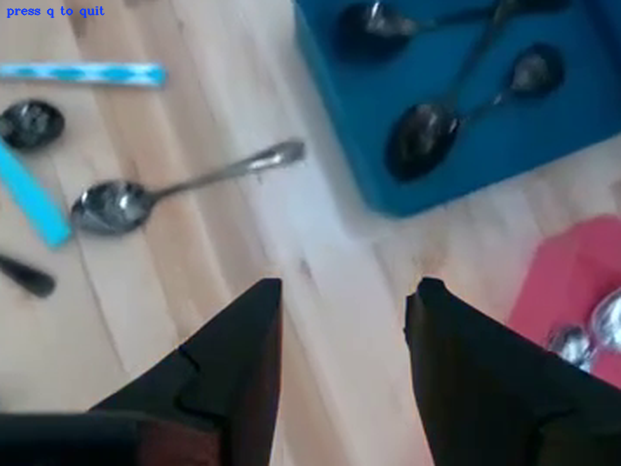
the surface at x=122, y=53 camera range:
41.4cm
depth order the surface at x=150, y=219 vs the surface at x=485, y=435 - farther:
the surface at x=150, y=219
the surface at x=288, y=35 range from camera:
43.2cm
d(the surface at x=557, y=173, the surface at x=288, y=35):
23.8cm
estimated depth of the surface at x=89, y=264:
39.6cm
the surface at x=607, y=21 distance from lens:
45.2cm
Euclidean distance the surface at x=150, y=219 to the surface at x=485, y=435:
36.0cm
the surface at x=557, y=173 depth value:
45.0cm
